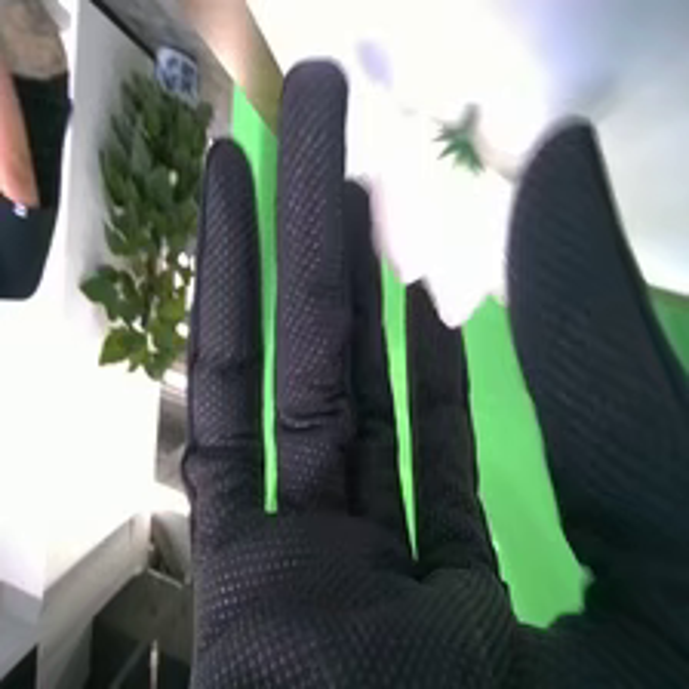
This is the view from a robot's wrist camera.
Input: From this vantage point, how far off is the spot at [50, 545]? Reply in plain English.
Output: 242 centimetres, roughly.
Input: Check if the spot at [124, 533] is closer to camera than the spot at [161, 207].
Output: No.
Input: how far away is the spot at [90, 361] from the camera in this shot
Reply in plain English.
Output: I'd say 255 centimetres.
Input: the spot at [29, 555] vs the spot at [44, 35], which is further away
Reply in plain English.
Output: The more distant is the spot at [29, 555].
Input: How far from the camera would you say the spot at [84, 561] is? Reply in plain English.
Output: Looks like 271 centimetres.
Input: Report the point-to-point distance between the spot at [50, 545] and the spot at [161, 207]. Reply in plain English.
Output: ~154 centimetres
